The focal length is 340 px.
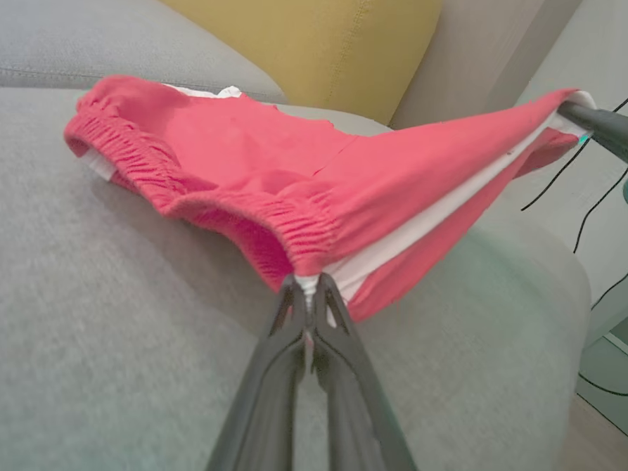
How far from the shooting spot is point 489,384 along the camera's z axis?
20.5 centimetres

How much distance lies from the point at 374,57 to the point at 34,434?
31.73 inches

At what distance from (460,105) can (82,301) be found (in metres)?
0.92

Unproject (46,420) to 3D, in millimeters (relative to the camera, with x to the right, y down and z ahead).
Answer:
(-87, 60, 103)

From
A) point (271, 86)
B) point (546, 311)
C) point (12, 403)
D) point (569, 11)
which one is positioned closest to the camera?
point (12, 403)

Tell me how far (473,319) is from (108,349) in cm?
22.6

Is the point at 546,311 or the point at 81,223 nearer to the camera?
the point at 81,223

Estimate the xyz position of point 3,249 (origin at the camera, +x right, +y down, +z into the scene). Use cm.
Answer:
(-13.4, 0.6, 14.2)

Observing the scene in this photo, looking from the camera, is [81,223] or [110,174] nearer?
[81,223]

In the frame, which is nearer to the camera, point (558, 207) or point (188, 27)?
point (188, 27)

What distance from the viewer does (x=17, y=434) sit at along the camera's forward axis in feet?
0.32

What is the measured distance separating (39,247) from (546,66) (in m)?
1.16

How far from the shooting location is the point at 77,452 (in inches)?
3.94

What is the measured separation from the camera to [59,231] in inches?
6.30

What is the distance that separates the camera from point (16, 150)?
0.644 ft

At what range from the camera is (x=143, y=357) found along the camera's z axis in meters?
0.13

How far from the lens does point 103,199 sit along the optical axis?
0.613ft

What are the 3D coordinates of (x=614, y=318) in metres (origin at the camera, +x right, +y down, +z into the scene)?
(0.760, 0.208, 0.846)

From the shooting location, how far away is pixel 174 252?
0.18m

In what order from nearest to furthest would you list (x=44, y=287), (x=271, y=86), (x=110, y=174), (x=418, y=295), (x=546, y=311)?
(x=44, y=287)
(x=110, y=174)
(x=418, y=295)
(x=546, y=311)
(x=271, y=86)

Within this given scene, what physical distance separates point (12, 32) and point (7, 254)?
47.1cm

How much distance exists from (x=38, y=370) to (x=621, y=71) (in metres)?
1.21

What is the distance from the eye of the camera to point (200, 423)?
12.1 cm
